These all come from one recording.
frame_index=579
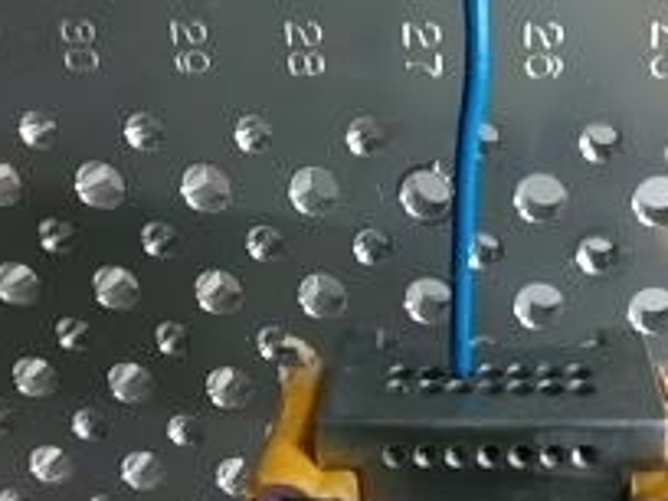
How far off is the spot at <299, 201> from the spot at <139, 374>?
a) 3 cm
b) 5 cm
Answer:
b
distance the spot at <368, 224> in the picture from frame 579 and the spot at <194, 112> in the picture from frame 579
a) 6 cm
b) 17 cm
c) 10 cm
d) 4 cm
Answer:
d
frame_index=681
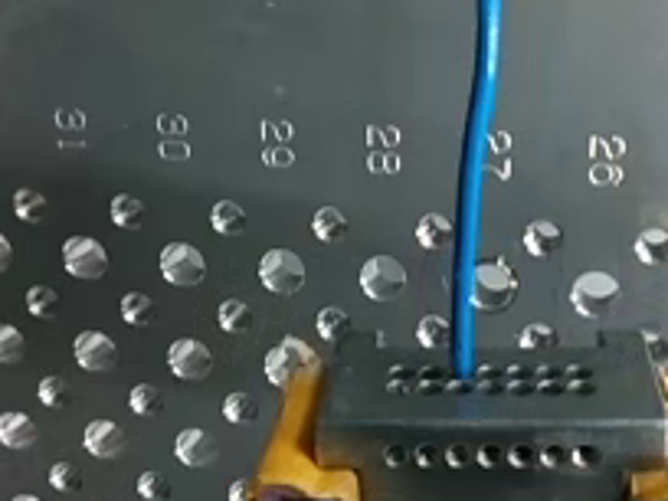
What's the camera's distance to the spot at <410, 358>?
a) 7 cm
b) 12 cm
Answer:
b
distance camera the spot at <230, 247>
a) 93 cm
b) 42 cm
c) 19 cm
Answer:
c
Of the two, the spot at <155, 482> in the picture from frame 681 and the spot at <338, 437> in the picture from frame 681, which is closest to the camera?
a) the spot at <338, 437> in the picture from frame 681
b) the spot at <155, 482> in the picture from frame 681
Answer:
a
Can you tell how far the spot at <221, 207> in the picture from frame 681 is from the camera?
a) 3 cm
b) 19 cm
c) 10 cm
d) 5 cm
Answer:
b
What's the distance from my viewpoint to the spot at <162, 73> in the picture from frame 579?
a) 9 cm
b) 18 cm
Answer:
b
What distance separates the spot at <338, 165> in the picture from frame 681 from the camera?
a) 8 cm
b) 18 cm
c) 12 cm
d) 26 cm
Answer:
b
